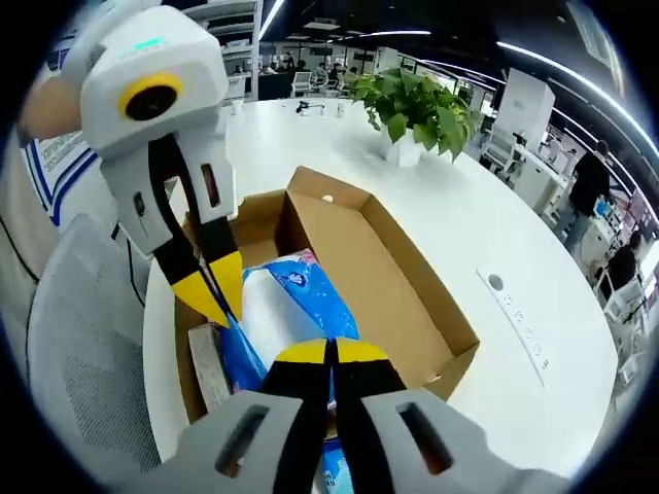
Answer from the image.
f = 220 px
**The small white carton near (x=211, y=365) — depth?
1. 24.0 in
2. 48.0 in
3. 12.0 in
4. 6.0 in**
4

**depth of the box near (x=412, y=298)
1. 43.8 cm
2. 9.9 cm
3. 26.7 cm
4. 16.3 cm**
3

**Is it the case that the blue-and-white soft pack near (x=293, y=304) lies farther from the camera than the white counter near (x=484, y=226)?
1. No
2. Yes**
1

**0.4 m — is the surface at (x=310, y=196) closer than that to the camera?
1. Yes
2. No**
1

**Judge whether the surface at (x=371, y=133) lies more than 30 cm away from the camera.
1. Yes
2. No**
1

